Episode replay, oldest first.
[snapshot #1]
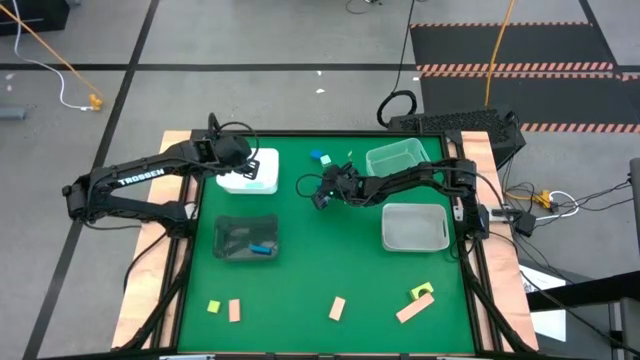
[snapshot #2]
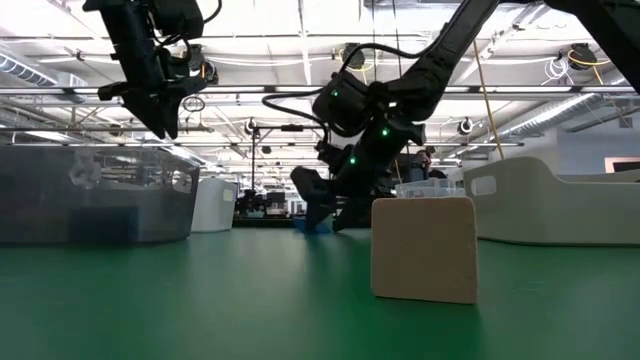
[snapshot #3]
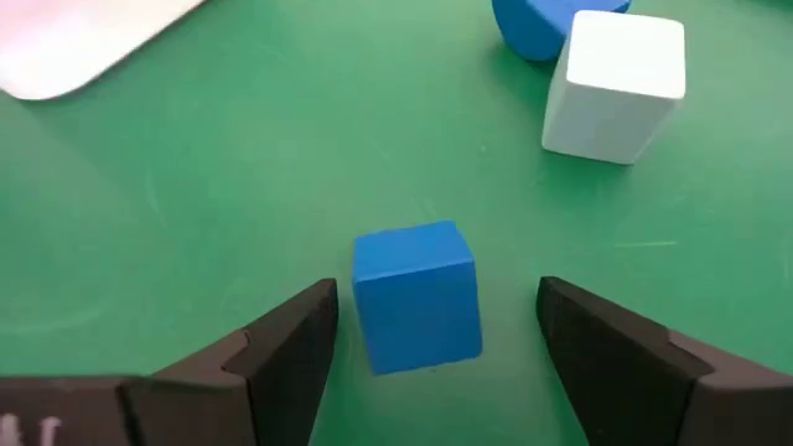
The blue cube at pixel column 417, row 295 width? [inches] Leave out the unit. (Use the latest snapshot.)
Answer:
1.0
